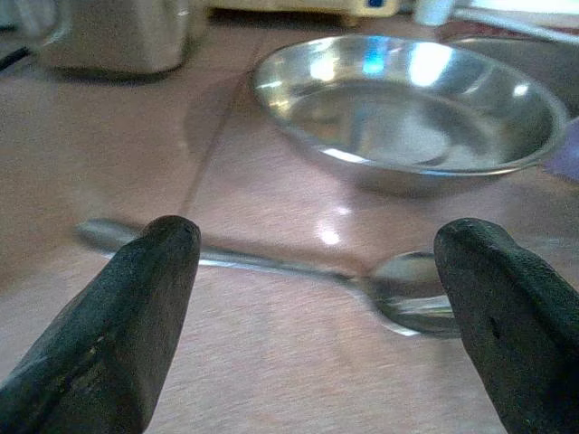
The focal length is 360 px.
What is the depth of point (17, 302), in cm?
14.2
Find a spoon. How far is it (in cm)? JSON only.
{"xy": [401, 287], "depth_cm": 14.9}
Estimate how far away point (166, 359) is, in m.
0.074
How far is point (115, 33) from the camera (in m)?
0.243
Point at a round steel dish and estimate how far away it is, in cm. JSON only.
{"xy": [404, 117], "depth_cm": 25.7}
